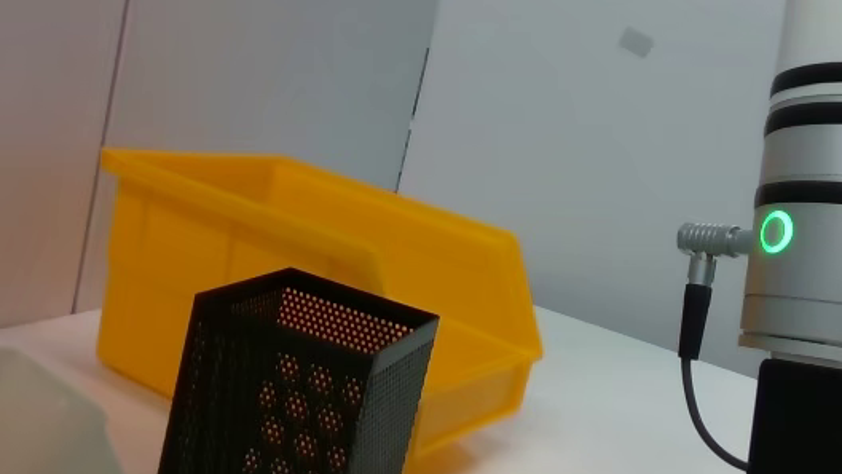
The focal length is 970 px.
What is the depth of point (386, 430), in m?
0.37
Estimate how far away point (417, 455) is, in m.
0.45
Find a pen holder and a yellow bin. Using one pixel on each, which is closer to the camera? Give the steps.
Pen holder: at (303, 375), depth ≈ 34.0 cm
Yellow bin: at (203, 221), depth ≈ 49.0 cm
Comparison: 34.0 < 49.0
Closer: pen holder
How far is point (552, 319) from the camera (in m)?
0.88
